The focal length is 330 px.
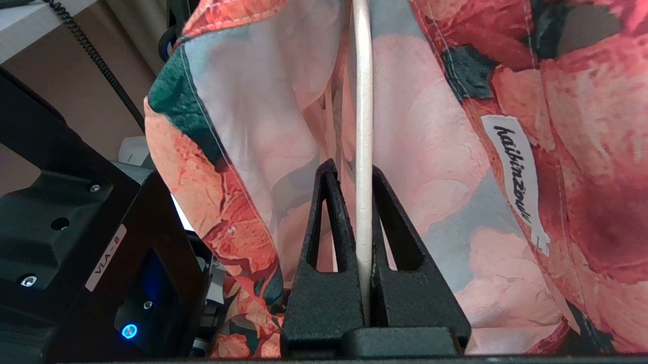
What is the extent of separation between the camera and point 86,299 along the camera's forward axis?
0.195 metres

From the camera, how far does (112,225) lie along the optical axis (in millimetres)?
206

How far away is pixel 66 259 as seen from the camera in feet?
0.583

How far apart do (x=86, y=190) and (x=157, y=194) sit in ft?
0.169

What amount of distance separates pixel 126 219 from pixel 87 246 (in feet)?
0.104

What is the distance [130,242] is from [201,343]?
0.236m

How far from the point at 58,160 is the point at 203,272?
25.4 cm

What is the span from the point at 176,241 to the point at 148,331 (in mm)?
132

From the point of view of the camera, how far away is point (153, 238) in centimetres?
25.7

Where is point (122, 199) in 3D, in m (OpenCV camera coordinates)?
(-0.134, 0.010, 0.213)

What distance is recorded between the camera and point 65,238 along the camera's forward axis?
0.182 metres

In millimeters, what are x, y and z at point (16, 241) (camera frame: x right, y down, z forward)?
(-168, 32, 176)

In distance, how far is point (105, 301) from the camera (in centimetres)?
21.2

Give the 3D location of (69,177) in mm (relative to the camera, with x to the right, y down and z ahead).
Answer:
(-164, -4, 207)

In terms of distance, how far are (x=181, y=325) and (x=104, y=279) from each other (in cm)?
20.1

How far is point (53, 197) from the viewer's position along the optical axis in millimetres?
197

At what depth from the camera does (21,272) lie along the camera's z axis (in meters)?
0.169

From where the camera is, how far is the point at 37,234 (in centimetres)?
18.0
